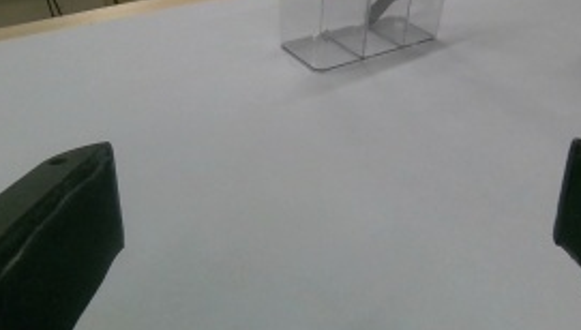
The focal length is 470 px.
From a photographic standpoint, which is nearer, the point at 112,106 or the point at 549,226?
the point at 549,226

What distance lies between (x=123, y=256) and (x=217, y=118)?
11.2 cm

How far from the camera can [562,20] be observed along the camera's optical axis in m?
0.424

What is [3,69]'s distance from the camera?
341mm

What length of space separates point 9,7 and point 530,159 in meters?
1.428

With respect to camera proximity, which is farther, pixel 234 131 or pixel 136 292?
pixel 234 131

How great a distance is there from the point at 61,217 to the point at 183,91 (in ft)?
0.848

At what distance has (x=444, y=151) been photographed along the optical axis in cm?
27.1

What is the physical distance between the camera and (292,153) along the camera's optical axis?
0.269 metres

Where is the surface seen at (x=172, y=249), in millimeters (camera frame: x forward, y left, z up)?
(215, 54, -38)

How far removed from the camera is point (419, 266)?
20.8 centimetres

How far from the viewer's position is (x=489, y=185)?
249 mm

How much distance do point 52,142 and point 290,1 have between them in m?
0.189

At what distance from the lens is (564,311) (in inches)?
7.55

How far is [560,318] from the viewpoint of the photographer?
190 millimetres

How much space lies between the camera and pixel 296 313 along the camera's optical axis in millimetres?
190

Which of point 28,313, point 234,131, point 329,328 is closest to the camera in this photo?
point 28,313

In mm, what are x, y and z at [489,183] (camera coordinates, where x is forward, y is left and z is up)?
(250, -107, -9)

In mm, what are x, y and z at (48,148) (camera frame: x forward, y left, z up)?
(270, 141, 10)

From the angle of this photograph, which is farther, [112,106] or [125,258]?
[112,106]

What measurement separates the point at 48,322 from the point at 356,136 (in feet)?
0.747

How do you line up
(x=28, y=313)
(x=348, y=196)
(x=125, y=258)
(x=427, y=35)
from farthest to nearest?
(x=427, y=35) → (x=348, y=196) → (x=125, y=258) → (x=28, y=313)
